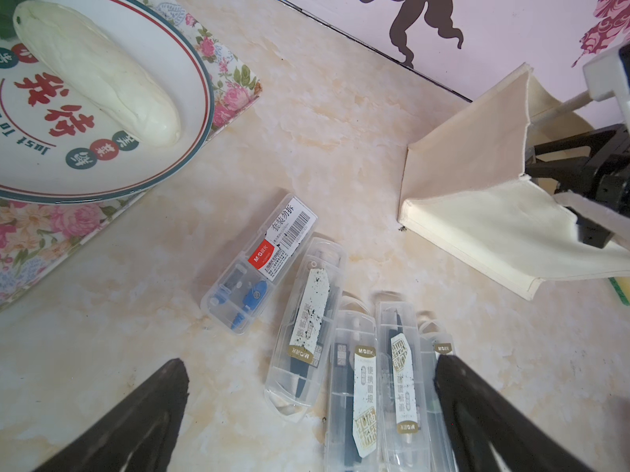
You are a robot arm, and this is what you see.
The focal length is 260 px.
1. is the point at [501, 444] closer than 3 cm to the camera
no
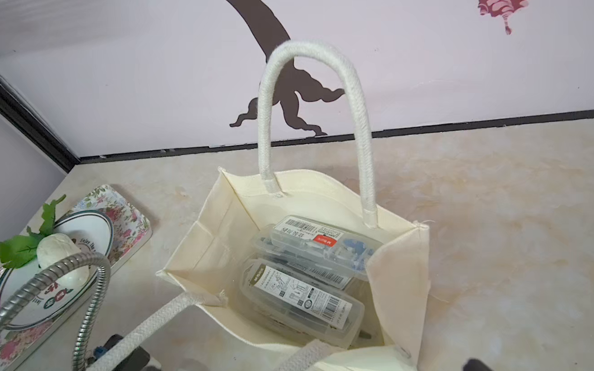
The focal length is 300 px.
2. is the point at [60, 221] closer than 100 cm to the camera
yes
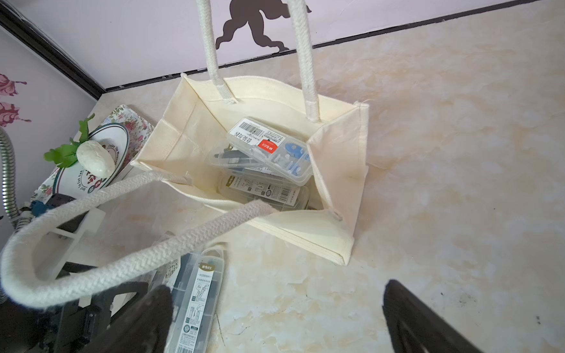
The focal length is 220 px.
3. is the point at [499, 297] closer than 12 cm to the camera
no
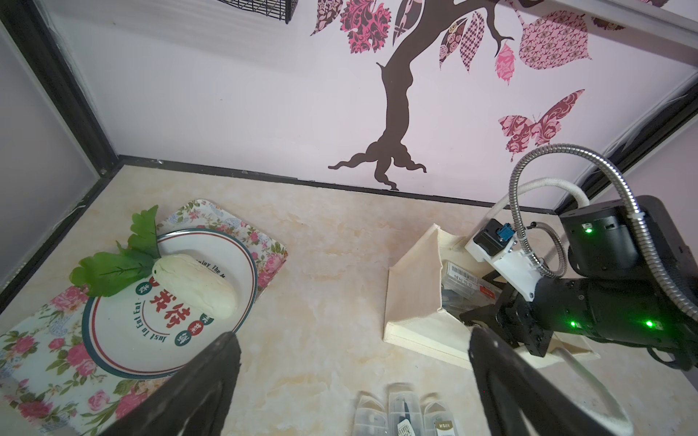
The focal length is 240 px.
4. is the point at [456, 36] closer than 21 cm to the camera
no
